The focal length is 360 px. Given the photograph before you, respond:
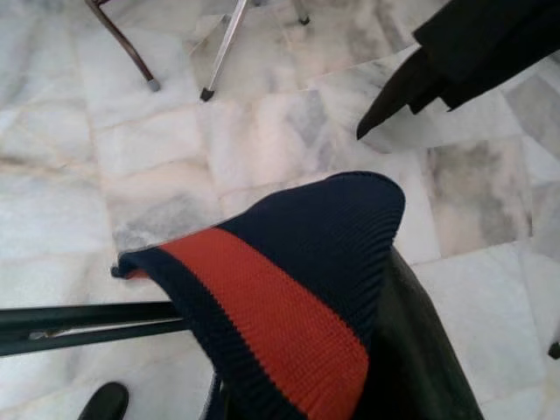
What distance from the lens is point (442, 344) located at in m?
0.076

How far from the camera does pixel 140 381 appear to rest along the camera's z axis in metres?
0.656

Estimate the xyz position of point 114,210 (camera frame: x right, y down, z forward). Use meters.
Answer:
(-0.359, 0.007, 0.762)

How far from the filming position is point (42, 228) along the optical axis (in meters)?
0.731

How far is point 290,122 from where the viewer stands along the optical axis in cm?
91.0

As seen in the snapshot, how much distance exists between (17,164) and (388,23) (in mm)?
1088

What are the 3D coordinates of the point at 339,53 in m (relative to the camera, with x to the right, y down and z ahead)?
(0.172, -0.446, 1.027)

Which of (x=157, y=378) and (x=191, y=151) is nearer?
(x=157, y=378)

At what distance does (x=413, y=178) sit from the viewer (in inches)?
35.90

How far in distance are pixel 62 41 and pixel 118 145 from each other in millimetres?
339

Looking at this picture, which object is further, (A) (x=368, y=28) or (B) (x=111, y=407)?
(A) (x=368, y=28)

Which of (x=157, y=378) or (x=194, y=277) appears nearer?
(x=194, y=277)

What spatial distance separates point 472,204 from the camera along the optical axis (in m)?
0.915

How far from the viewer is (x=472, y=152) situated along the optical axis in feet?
3.190

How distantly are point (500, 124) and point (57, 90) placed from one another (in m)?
1.190

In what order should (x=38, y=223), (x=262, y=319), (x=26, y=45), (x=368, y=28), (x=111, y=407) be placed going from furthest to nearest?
(x=368, y=28) > (x=26, y=45) > (x=38, y=223) > (x=111, y=407) > (x=262, y=319)

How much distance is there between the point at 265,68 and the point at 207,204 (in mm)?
422

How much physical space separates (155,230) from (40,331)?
672 millimetres

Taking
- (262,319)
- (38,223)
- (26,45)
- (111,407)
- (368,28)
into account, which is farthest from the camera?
(368,28)

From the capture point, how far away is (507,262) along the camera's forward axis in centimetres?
87.3

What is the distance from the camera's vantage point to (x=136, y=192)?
782mm

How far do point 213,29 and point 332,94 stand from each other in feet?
1.244

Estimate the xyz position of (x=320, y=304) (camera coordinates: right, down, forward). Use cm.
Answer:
(0.7, 1.8, 6.5)
